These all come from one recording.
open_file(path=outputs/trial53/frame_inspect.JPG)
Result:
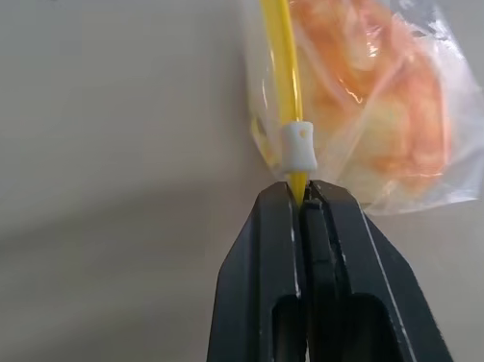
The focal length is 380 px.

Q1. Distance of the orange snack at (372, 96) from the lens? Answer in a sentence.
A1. The orange snack at (372, 96) is at a depth of 0.128 m.

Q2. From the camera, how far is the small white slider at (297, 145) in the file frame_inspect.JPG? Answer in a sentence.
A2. The range from the camera to the small white slider at (297, 145) in the file frame_inspect.JPG is 0.082 m.

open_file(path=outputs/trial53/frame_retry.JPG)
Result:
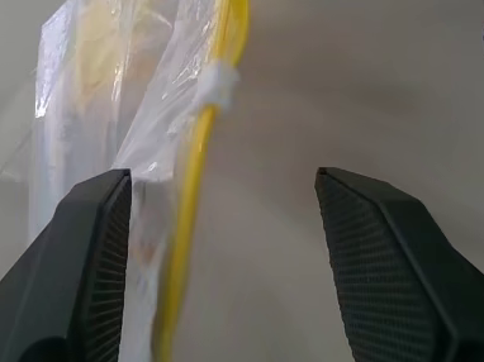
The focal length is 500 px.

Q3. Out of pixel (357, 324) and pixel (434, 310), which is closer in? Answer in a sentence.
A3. Looking at pixel (357, 324) and pixel (434, 310), what sits nearer the lens is pixel (434, 310).

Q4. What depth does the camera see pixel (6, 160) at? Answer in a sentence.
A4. Looking through the camera, pixel (6, 160) is about 0.237 m away.

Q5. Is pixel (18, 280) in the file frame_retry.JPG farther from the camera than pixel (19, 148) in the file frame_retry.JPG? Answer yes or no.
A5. no

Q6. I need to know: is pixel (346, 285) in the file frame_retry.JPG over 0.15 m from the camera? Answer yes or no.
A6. no

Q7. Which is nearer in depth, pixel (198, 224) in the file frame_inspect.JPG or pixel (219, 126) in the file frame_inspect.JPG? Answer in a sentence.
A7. Of pixel (219, 126) in the file frame_inspect.JPG and pixel (198, 224) in the file frame_inspect.JPG, the one nearer the lens is pixel (198, 224) in the file frame_inspect.JPG.

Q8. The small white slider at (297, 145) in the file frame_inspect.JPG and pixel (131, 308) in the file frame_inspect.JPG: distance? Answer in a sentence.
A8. The straight-line distance between the small white slider at (297, 145) in the file frame_inspect.JPG and pixel (131, 308) in the file frame_inspect.JPG is 0.058 m.

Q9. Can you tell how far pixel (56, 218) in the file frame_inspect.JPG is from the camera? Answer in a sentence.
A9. Pixel (56, 218) in the file frame_inspect.JPG lies at roughly 0.102 m from the camera.

